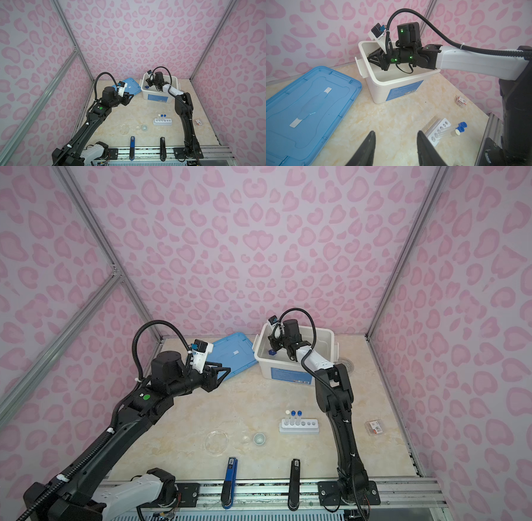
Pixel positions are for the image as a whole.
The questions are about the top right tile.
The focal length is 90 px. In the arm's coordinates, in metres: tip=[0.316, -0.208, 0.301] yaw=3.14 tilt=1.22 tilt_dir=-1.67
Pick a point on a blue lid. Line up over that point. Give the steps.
Blue lid: pixel (309, 103)
Where the gripper would land: (371, 162)
Offset right in the picture ~ -0.257 m
Offset up in the picture ~ 0.162 m
Picture right, in the arm's axes = (cos(yaw), sin(yaw)) = (cos(3.14), sin(3.14)) = (-1.000, 0.002)
Picture up, in the arm's axes = (-sin(yaw), cos(yaw)) = (-0.002, -1.000)
Move = offset right * picture right + offset up * picture up = -0.257 * (-1.000, 0.002) + 0.162 * (-0.002, -1.000) = (0.257, -0.163) m
Target = tip + move = (0.316, -0.208) + (0.257, -0.163) = (0.573, -0.371) m
Length of the move = sqrt(0.257**2 + (-0.163)**2) = 0.304 m
Lined up before the move (within 0.02 m)? 0.304 >= 0.02, so no
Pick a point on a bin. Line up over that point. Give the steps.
Bin: pixel (395, 89)
Where the gripper would land: (371, 162)
Offset right in the picture ~ 0.055 m
Offset up in the picture ~ 0.207 m
Picture right, in the arm's axes = (cos(yaw), sin(yaw)) = (cos(3.14), sin(3.14)) = (-1.000, 0.002)
Picture up, in the arm's axes = (-sin(yaw), cos(yaw)) = (-0.002, -1.000)
Move = offset right * picture right + offset up * picture up = 0.055 * (-1.000, 0.002) + 0.207 * (-0.002, -1.000) = (-0.055, -0.207) m
Target = tip + move = (0.316, -0.208) + (-0.055, -0.207) = (0.261, -0.415) m
Length of the move = sqrt((-0.055)**2 + (-0.207)**2) = 0.214 m
Lined up before the move (within 0.02 m)? 0.214 >= 0.02, so no
